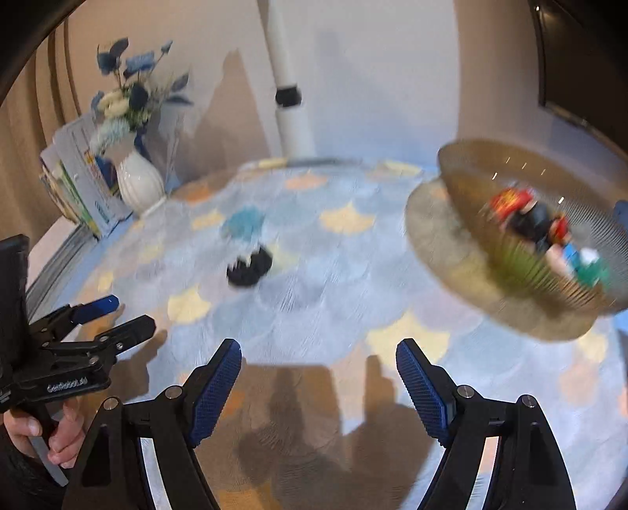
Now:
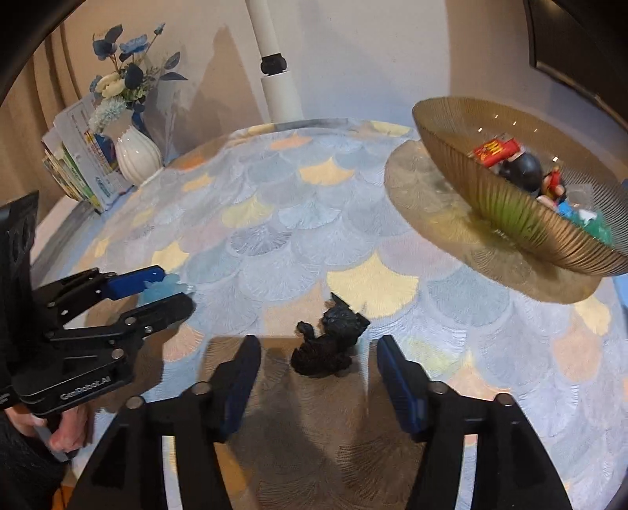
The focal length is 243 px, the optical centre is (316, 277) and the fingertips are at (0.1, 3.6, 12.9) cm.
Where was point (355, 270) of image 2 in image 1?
[390, 329]
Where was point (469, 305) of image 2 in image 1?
[491, 355]
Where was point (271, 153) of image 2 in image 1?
[287, 194]
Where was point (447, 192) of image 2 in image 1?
[465, 241]
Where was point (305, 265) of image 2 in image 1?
[344, 323]
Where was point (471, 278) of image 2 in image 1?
[491, 330]
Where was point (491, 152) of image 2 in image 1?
[507, 203]
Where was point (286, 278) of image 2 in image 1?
[326, 337]
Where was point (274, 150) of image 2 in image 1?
[290, 190]
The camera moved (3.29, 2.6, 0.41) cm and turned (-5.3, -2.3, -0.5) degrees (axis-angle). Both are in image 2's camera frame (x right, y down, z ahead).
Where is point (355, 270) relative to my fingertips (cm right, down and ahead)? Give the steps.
Match in image 1: (390, 329)
Lens distortion: too large to triangulate
Depth by eye: about 15.7 cm
Right of the camera = (x - centre x) * depth / focal length = (355 - 316) * 15.7 / 243 = 2.5 cm
Down from the camera = (y - centre y) * depth / focal length = (270 - 277) * 15.7 / 243 = -0.5 cm
From the fingertips = (right, down, depth) - fingertips = (2.5, -0.5, 15.7) - (0.1, 3.6, 12.9) = (2.4, -4.1, 2.8) cm
Between the fingers? no
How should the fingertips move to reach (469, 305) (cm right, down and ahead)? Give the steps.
Match in image 1: (491, 355)
Lens distortion: too large to triangulate
Depth by eye: about 12.4 cm
Right of the camera: about 9.1 cm
Down from the camera: about 1.6 cm
From the fingertips = (right, down, depth) - fingertips = (9.1, 1.6, 12.4) - (0.1, 3.6, 12.9) = (9.0, -2.0, -0.5) cm
Between the fingers? no
